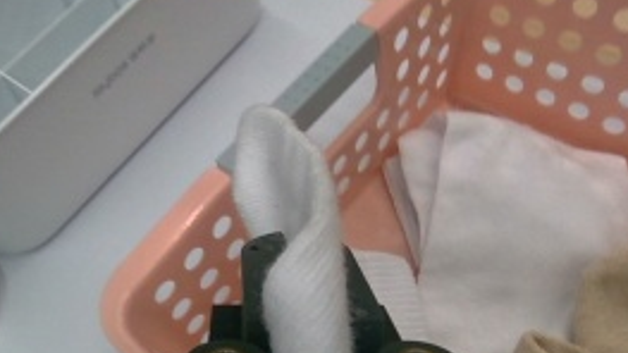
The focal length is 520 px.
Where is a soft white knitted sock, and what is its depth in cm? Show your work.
Location: (302, 349)
Edges: (269, 328), (347, 315)
Span in pixels = √((347 − 269)² + (328 − 315)²) = 79 px
Actual span ≈ 1.2 cm
Distance from the camera = focal length × actual span ÷ span in pixels = 520 × 1.2 ÷ 79 = 7.9 cm
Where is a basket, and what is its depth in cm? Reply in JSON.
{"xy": [600, 53], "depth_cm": 20.2}
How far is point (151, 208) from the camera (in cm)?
28.0
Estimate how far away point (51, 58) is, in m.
0.28
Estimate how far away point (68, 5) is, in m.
0.34
